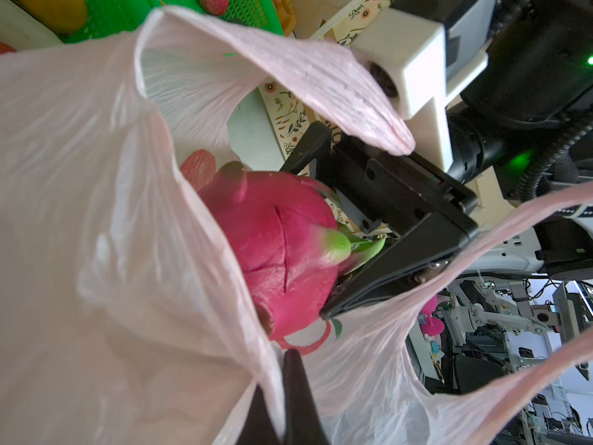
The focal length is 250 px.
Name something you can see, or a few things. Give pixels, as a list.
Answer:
- pink dragon fruit [275,246]

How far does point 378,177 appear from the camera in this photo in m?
0.16

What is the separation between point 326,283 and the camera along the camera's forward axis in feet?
0.41

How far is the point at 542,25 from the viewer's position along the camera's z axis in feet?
0.43

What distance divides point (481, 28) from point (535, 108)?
0.10 meters

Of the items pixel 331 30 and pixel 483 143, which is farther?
pixel 331 30

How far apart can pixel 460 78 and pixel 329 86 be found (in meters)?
0.05

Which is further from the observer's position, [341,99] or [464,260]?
[464,260]

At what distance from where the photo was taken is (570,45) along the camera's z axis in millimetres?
127

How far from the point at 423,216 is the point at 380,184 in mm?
32

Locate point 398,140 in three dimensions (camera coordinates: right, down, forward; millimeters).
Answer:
(48, -36, 121)

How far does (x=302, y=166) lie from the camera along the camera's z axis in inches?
6.82

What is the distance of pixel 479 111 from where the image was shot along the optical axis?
174 mm

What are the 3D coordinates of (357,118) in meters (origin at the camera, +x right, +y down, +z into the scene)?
(0.023, -0.038, 0.097)

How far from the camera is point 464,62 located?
0.10 m

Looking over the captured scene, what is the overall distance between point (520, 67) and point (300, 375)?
0.19 metres

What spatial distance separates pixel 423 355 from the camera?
804 millimetres

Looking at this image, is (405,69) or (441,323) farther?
(441,323)
